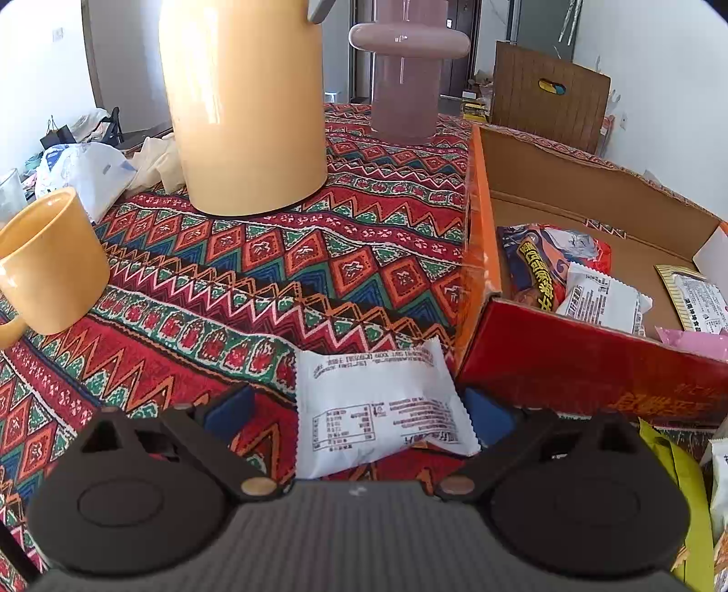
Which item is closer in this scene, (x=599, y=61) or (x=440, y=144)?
(x=440, y=144)

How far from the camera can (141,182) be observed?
305mm

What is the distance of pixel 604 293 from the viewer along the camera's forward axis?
15.0 centimetres

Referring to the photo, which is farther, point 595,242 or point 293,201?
point 293,201

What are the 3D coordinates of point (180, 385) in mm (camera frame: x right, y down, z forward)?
(-96, 44, 161)

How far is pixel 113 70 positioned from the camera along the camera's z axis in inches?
86.53

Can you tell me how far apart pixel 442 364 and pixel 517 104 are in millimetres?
1078

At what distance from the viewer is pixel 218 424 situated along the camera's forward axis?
0.333 ft

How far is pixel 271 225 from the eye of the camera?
0.263 metres

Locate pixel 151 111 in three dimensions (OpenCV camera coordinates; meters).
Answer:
(-2.150, -1.990, 2.612)

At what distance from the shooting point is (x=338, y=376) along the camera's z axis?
14.3 cm

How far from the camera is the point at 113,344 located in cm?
17.4

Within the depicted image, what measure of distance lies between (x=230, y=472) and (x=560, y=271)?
0.209 meters

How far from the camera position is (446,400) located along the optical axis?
0.457 feet

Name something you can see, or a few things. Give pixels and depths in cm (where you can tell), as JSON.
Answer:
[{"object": "cloth", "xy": [255, 283], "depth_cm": 21.7}, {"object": "dark blue pack", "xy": [537, 269], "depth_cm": 17.8}, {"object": "mug", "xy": [50, 264]}, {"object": "yellow jug", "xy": [246, 105], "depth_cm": 20.8}, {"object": "white packet", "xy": [378, 405], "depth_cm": 13.3}, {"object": "box", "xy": [569, 369], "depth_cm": 12.3}]

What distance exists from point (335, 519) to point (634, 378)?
0.474 feet

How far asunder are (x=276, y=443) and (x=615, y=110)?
219.4cm

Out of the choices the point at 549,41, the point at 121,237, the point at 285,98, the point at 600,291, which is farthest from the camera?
the point at 549,41
